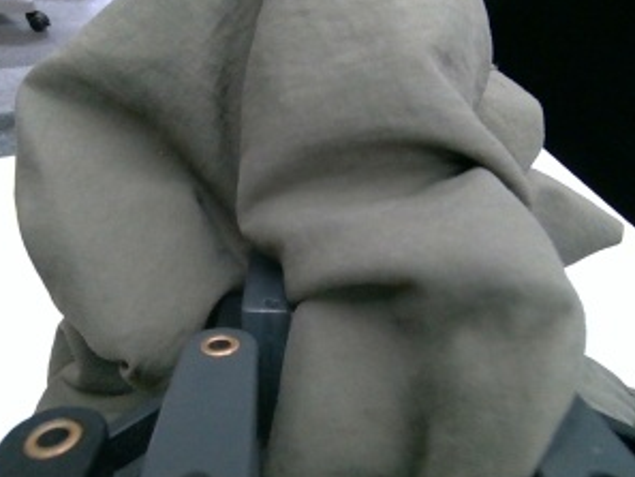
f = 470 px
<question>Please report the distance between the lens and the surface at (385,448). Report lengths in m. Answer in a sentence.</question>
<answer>From where the picture was taken, the surface at (385,448) is about 0.066 m away.</answer>
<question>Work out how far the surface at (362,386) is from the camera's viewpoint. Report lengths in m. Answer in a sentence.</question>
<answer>From where the picture was taken, the surface at (362,386) is about 0.068 m away.</answer>
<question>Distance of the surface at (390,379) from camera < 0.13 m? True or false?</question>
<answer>true</answer>
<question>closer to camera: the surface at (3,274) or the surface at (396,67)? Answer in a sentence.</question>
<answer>Comparing the surface at (3,274) and the surface at (396,67), the smaller distance from the camera belongs to the surface at (396,67).</answer>
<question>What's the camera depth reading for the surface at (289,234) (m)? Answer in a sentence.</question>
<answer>The surface at (289,234) appears at a camera distance of 0.079 m.</answer>
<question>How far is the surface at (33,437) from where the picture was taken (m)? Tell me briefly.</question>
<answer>The surface at (33,437) is at a depth of 0.060 m.</answer>
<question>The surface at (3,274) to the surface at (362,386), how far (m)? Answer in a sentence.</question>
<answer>Measured in 3D, the distance from the surface at (3,274) to the surface at (362,386) is 0.305 m.</answer>
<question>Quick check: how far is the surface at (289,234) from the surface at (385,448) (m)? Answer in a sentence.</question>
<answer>The 3D distance between the surface at (289,234) and the surface at (385,448) comes to 0.036 m.</answer>
